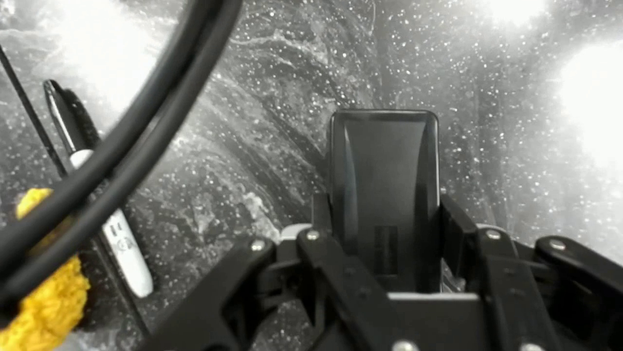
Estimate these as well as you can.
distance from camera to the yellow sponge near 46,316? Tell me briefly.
The camera sees the yellow sponge near 46,316 at a depth of 168mm.
